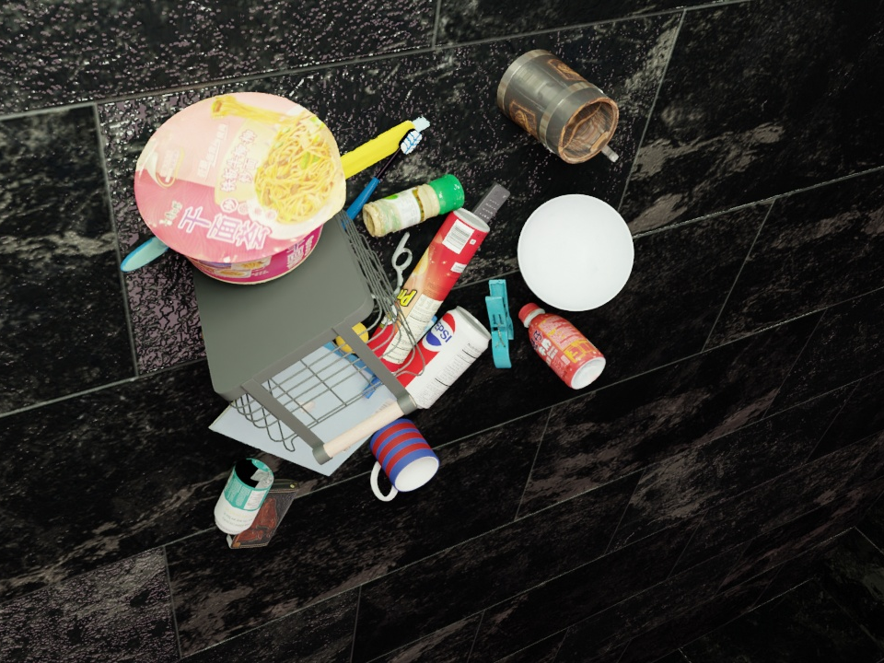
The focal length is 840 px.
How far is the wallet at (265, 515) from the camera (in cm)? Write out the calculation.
Opposite edges: (295, 481), (237, 548)
Real size: about 12.8 cm
Size in the image = sqrt((295 - 237)^2 + (548 - 481)^2) = 89 px
Distance from the camera = focal length * real size / size in the image = 840 * 12.8 / 89 = 120.8 cm
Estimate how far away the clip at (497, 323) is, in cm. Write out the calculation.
Opposite edges: (494, 279), (506, 368)
Real size: about 12.3 cm
Size in the image = sqrt((506 - 494)^2 + (368 - 279)^2) = 90 px
Distance from the camera = focal length * real size / size in the image = 840 * 12.3 / 90 = 114.8 cm
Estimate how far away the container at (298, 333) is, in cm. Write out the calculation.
Opposite edges: (328, 220), (409, 413)
Real size: about 20.4 cm
Size in the image = sqrt((409 - 328)^2 + (413 - 220)^2) = 209 px
Distance from the camera = focal length * real size / size in the image = 840 * 20.4 / 209 = 82.0 cm
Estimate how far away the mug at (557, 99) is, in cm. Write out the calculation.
Opposite edges: (503, 73), (616, 158)
Real size: about 15.2 cm
Size in the image = sqrt((616 - 503)^2 + (158 - 73)^2) = 141 px
Distance from the camera = focal length * real size / size in the image = 840 * 15.2 / 141 = 90.6 cm
